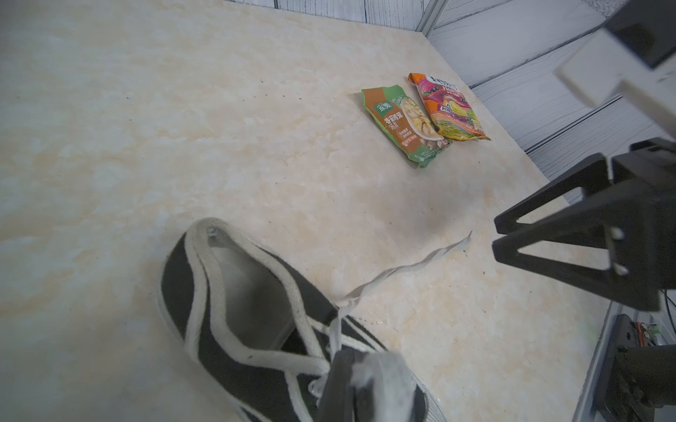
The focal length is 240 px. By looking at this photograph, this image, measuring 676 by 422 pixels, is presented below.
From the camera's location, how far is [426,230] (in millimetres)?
303

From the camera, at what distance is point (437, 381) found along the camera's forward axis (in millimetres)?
220

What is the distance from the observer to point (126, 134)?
210 mm

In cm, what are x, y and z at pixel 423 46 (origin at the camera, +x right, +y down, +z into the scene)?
(19.4, -41.6, 59.5)

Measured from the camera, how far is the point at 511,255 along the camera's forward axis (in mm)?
162

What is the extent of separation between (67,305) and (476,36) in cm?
82.8

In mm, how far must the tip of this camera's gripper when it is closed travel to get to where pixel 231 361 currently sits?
58

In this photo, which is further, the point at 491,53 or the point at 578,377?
the point at 491,53

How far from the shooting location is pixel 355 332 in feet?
0.513

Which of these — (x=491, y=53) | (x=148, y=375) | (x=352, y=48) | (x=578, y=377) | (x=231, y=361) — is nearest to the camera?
(x=231, y=361)

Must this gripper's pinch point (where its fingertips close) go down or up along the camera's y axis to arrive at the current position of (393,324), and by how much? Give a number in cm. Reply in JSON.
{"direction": "down", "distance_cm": 4.0}

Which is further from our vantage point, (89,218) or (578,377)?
(578,377)

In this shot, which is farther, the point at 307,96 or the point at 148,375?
the point at 307,96

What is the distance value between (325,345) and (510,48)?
2.407ft

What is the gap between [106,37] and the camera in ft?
0.809

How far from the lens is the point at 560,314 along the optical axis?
33.6 cm

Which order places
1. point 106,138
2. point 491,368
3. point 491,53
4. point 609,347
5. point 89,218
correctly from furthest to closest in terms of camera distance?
point 491,53 → point 609,347 → point 491,368 → point 106,138 → point 89,218

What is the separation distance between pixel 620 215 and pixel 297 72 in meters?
0.371

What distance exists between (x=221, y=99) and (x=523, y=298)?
0.447 m

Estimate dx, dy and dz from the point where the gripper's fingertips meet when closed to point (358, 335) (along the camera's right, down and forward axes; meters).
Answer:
(0.008, 0.019, 0.062)

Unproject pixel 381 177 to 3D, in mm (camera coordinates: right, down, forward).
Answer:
(47, -57, 316)

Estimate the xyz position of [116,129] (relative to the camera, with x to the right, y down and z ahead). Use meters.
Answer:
(-0.203, -0.077, 0.209)

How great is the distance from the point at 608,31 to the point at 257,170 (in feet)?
0.842

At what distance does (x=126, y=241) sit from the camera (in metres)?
0.175

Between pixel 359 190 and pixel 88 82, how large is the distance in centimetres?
27.7

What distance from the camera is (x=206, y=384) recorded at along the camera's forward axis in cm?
15.7

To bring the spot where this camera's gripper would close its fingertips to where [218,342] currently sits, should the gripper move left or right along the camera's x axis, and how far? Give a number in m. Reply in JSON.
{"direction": "left", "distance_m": 0.060}
